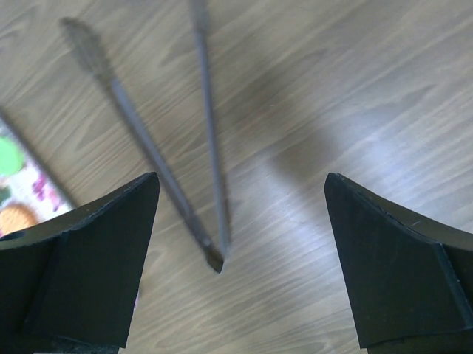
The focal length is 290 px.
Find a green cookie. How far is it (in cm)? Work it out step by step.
Position in the image: (12, 158)
Edges: (11, 141), (11, 174)
Apparent size = 174 - 141 = 33 px
Real size: about 3.9 cm
Distance from the camera = focal length * real size / apparent size = 290 * 3.9 / 33 = 34.3 cm
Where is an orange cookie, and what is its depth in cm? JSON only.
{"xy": [17, 217], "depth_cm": 33.1}
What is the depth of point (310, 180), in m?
0.267
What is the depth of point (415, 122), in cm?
24.6
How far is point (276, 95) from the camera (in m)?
0.270
